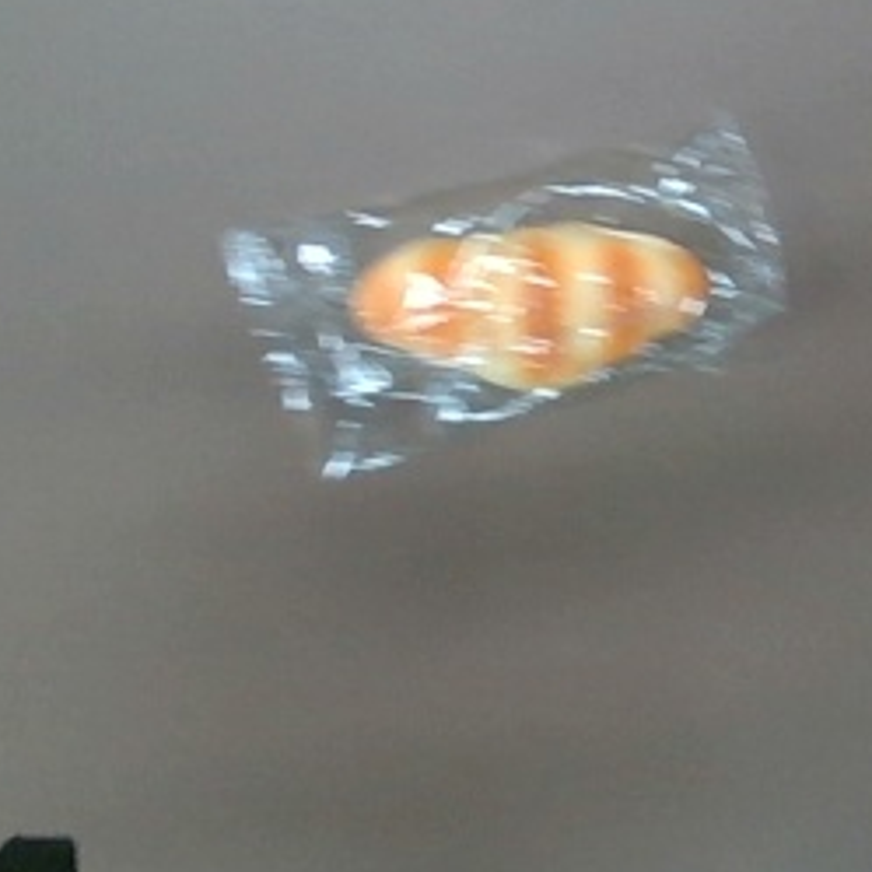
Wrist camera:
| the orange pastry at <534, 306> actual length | 0.13 meters |
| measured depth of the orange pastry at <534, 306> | 0.50 meters |
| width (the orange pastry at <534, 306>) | 0.06 meters |
